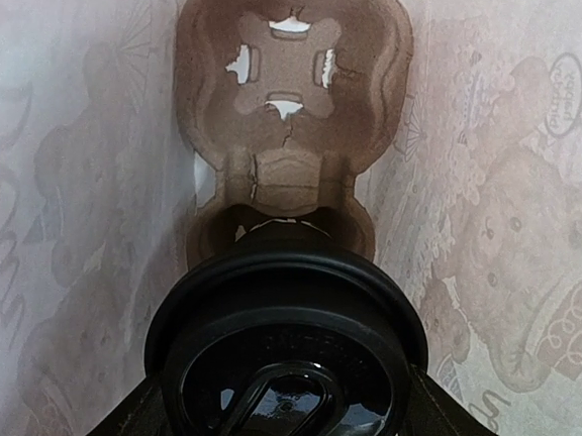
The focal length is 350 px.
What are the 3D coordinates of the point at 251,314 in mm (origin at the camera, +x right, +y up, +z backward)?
(-9, -22, -75)

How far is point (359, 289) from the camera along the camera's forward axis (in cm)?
8.9

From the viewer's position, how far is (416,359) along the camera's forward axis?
9.3 centimetres

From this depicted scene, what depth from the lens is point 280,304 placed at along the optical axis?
7.6 cm

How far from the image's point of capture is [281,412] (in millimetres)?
81

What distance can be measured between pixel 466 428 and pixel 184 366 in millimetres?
68

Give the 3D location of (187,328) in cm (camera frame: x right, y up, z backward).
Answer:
(-2.5, -2.7, -8.0)

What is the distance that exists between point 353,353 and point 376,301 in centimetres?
1.7

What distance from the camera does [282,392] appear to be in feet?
0.264

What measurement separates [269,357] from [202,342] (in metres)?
0.016

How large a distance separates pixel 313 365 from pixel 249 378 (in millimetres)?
17

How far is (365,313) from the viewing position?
81 mm

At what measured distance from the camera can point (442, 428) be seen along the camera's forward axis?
64 millimetres

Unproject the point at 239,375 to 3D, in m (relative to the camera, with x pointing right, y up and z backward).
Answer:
(-0.013, -0.040, -0.080)

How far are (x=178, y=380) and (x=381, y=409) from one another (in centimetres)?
5.4

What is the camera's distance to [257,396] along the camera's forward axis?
0.260 ft

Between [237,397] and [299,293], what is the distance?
0.106ft

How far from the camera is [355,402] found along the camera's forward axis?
80mm
